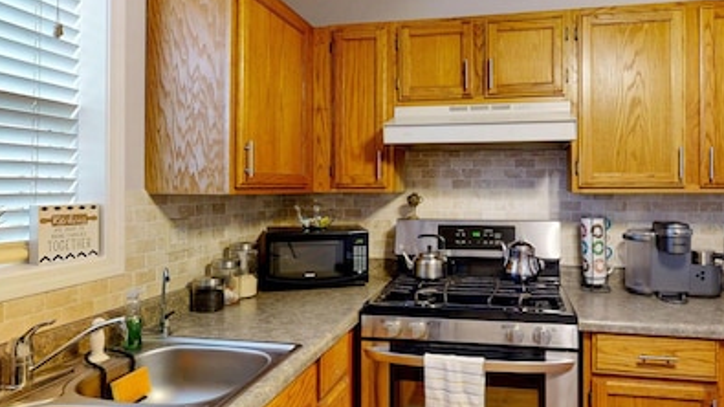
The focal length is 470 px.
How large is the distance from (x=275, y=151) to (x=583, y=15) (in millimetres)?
1470

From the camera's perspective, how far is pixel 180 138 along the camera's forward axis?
67.9 inches

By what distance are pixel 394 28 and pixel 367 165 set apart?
68 cm

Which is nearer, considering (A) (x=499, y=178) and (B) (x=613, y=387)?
(B) (x=613, y=387)

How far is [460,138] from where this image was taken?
1.96 meters

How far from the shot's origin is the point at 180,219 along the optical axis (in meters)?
1.94

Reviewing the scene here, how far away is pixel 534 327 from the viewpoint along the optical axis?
166 cm

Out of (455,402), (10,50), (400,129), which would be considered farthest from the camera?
(400,129)

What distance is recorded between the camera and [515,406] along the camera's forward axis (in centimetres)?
172

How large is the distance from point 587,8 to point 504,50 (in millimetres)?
454

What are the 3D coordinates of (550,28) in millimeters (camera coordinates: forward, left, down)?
(2021, -863, -796)

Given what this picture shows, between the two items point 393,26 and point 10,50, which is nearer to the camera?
point 10,50

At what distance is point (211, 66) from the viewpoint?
1.69m

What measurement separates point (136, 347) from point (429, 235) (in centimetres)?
136

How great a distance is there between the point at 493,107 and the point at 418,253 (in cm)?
82

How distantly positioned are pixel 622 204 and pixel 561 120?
2.36ft

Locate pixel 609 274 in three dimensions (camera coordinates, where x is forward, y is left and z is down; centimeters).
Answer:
(216, -120, 34)

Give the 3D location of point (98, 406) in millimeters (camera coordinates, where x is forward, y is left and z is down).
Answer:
(1149, 570, 443)

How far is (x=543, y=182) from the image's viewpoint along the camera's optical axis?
7.71ft

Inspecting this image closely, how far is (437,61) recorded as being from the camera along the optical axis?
2.19 meters

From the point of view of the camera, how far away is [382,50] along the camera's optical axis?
7.43ft

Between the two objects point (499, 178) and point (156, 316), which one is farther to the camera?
point (499, 178)

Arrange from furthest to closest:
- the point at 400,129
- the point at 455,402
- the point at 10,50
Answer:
the point at 400,129 → the point at 455,402 → the point at 10,50
